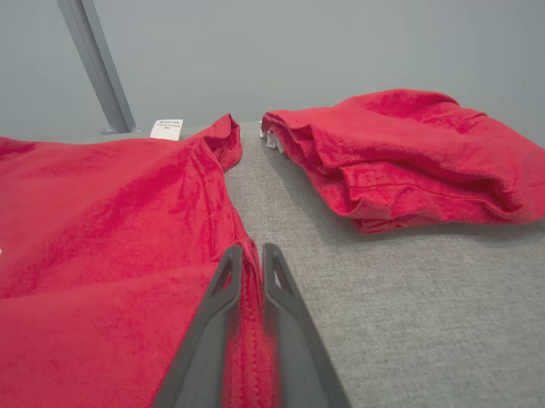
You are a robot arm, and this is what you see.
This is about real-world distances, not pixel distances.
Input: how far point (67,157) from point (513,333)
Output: 0.288 meters
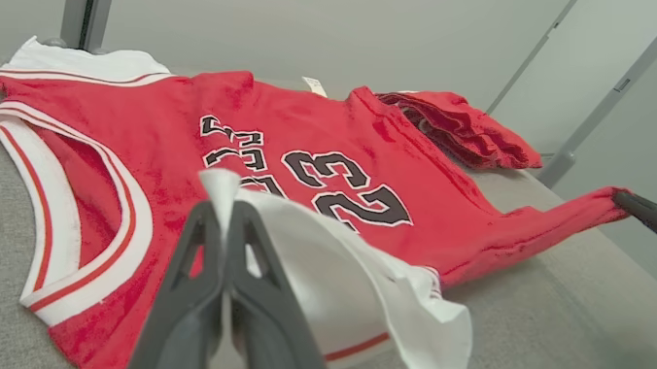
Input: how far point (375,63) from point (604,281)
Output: 0.627 meters
